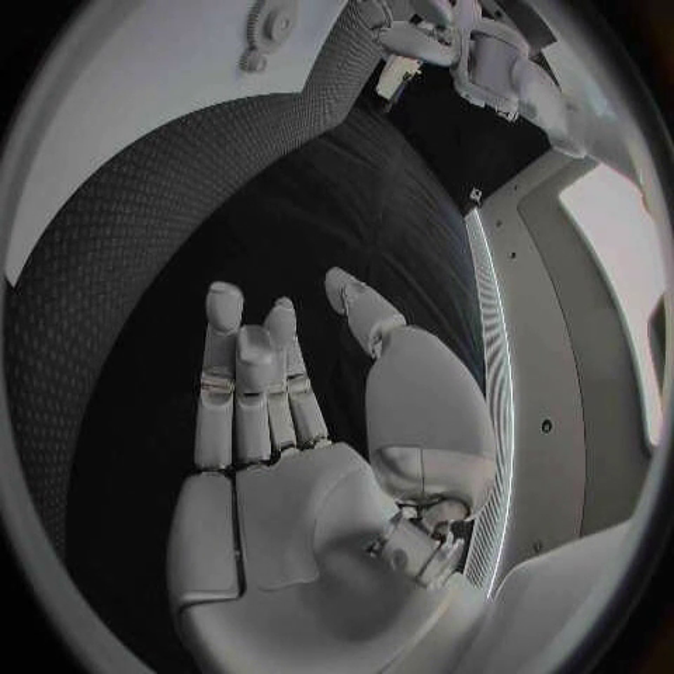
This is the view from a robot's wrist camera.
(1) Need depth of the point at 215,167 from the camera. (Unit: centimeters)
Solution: That's 16.8 cm.
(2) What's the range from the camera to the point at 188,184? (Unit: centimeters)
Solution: Estimated at 14.5 cm.
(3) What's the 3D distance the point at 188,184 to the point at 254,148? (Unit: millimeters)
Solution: approx 121 mm
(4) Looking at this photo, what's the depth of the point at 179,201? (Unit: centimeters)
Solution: Maybe 14.6 cm.
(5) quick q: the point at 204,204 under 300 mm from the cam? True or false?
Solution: true
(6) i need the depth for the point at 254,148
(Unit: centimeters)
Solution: About 21.3 cm.
